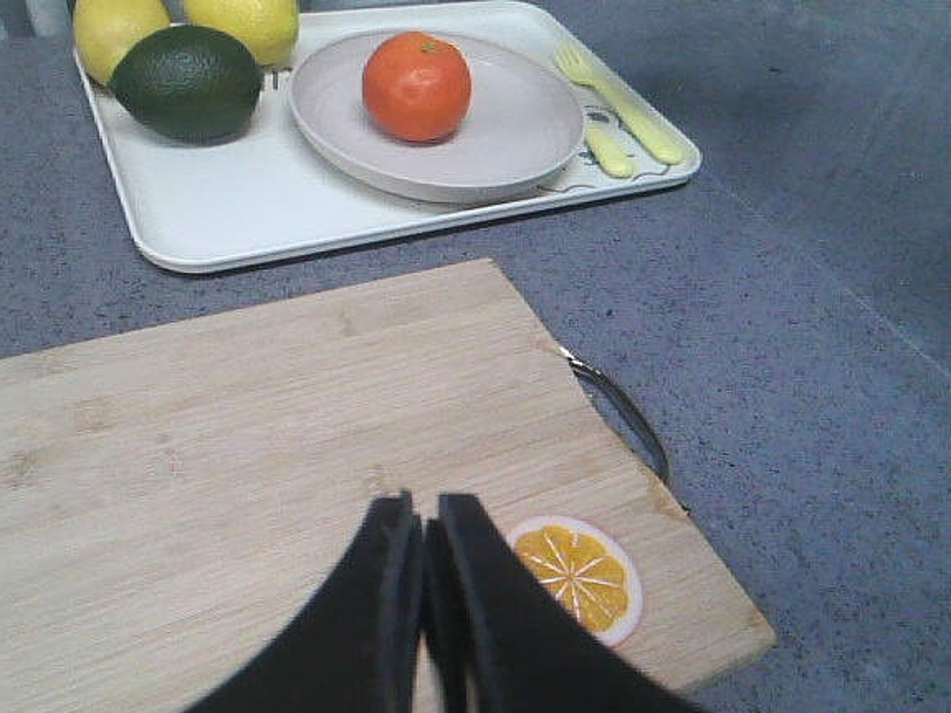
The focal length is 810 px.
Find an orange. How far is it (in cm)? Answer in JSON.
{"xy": [415, 75], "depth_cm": 50.1}
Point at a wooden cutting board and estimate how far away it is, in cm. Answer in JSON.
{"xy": [121, 508], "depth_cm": 31.8}
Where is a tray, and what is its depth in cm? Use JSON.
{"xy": [253, 199], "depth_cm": 48.1}
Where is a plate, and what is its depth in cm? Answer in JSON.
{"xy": [518, 133], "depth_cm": 57.0}
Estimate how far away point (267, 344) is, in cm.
38.7
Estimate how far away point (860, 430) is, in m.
0.417
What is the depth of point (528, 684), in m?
0.071
